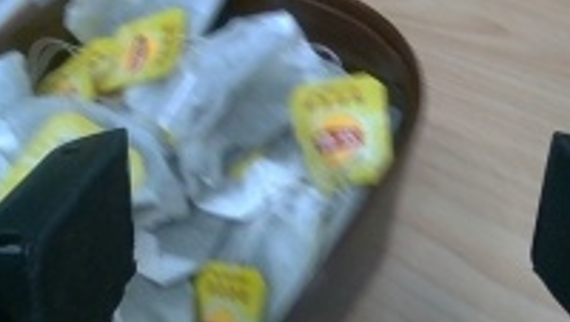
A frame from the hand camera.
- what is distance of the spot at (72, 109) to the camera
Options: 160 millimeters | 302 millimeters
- 160 millimeters
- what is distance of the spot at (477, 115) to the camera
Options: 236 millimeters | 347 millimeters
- 236 millimeters
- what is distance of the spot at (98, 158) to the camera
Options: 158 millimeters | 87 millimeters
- 87 millimeters
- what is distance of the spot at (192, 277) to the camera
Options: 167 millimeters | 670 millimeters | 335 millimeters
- 167 millimeters
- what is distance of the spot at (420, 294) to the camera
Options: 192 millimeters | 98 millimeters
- 192 millimeters
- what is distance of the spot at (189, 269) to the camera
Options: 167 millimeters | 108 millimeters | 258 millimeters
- 167 millimeters
